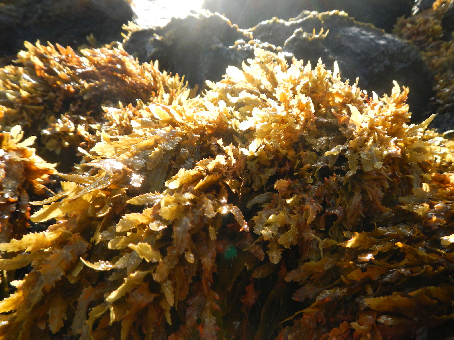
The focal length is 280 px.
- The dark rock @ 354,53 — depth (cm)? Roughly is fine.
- Approx. 46 centimetres
